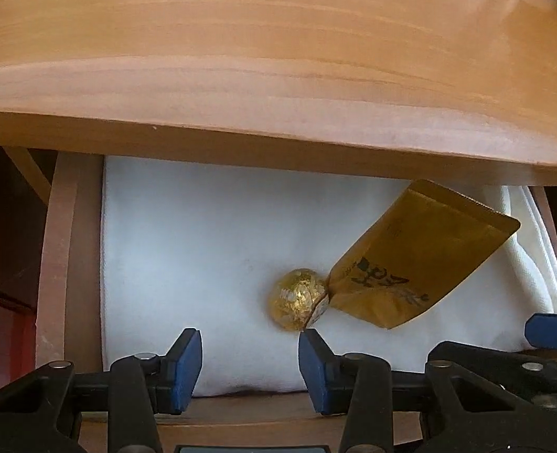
how far apart the spot at pixel (16, 23) and the spot at pixel (21, 422)
Give it in metres.
Answer:
0.153 metres.
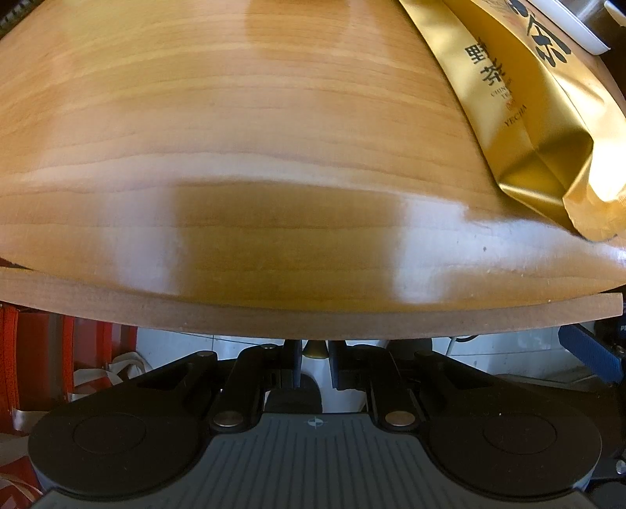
how far apart the spot at pixel (177, 295) and the spot at pixel (304, 69)
Give it in metres.
Answer:
0.085 metres.
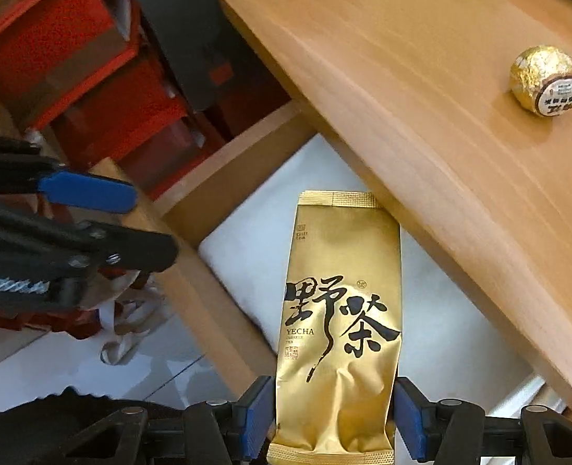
how far apart the spot at pixel (336, 395) and the spot at pixel (212, 62)
Give it in metres.
Answer:
0.396 metres.
